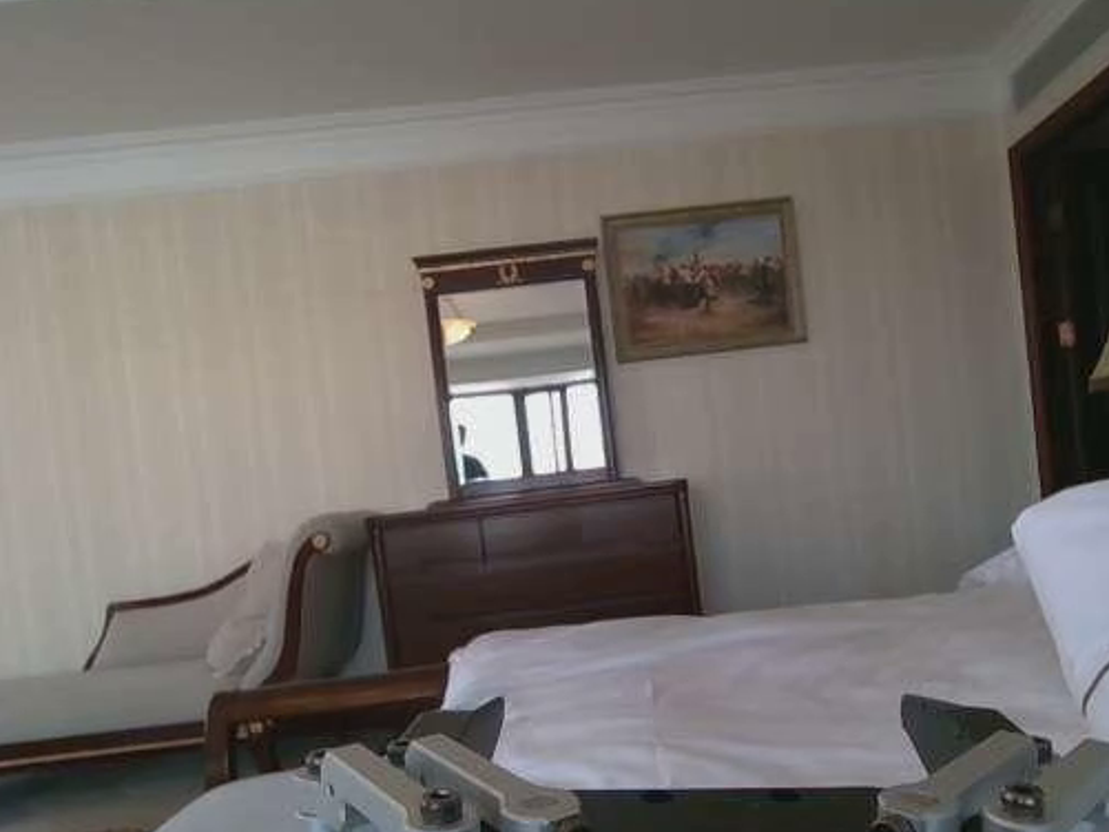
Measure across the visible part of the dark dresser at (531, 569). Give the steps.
Real size ≈ 113.4 cm
Edge pixels: (380, 591), (691, 546)
Size in the image = sqrt((691 - 380)^2 + (591 - 546)^2) = 314 px
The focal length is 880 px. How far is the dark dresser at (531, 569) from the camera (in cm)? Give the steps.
Distance = focal length * real size / size in the image = 880 * 113.4 / 314 = 317.8 cm
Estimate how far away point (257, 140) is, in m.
3.51
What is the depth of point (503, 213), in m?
3.60
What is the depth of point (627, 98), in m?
3.60
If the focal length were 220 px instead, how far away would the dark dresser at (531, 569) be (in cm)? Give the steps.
Distance = focal length * real size / size in the image = 220 * 113.4 / 314 = 79.5 cm
